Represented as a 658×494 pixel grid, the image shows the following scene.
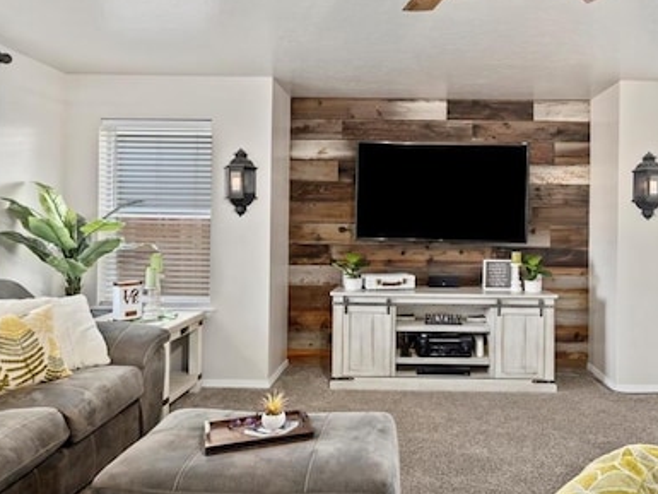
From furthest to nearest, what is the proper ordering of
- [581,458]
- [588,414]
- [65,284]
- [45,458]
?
[65,284] > [588,414] > [581,458] > [45,458]

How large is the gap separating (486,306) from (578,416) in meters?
1.10

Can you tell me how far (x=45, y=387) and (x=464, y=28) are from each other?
2898 mm

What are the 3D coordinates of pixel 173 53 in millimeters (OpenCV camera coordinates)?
(-1044, -1333, 3887)

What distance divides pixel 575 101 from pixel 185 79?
3360 millimetres

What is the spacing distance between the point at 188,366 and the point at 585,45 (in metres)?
3.67

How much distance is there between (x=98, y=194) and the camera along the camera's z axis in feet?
15.2

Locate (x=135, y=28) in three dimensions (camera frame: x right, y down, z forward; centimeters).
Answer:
(-113, -131, 341)

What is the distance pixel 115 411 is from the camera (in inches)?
116

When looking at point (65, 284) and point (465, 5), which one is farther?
point (65, 284)

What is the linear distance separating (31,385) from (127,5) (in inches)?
78.6

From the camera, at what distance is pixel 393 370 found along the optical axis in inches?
173

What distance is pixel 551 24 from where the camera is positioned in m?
2.93

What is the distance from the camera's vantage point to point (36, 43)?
3831mm

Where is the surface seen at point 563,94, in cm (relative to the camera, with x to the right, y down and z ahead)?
(205, -133, 448)

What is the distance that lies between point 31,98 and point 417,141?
9.85 ft

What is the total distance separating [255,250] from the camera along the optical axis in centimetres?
444

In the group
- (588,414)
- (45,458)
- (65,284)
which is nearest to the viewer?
(45,458)

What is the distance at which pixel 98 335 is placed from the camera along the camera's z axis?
10.8ft

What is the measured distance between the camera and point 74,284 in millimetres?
4014

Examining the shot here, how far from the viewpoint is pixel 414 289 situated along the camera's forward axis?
4.59m

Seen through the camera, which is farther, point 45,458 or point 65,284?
point 65,284

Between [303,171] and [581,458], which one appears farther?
[303,171]
